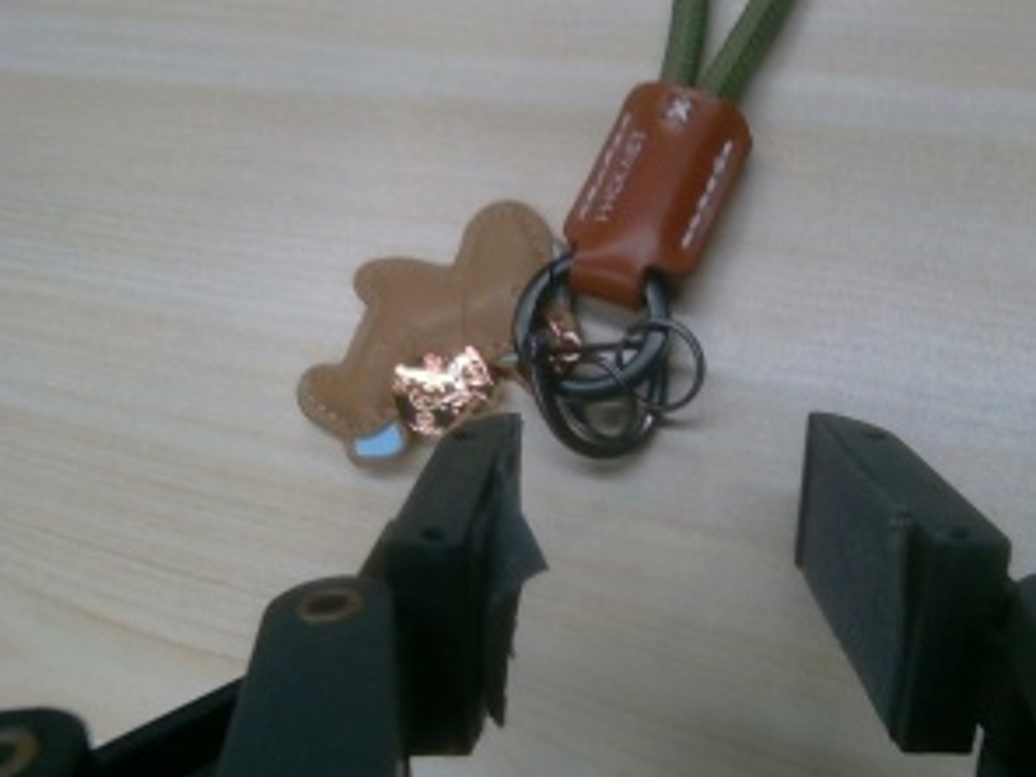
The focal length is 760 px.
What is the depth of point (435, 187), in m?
0.155
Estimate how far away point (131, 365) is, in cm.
15.7
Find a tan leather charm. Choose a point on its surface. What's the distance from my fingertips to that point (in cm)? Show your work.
Where the fingertips would meet: pixel (653, 463), depth ≈ 11.2 cm
Tan leather charm: pixel (659, 183), depth ≈ 13.4 cm
Forward = object depth - fingertip depth = 13.4 - 11.2 = 2.2 cm
Right of the fingertips ≈ 0.3 cm
Down from the fingertips ≈ -4.8 cm
Total distance = √(forward² + right² + down²) = √(2.2² + 0.3² + (-4.8)²) = 5.3 cm
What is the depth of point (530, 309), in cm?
13.7
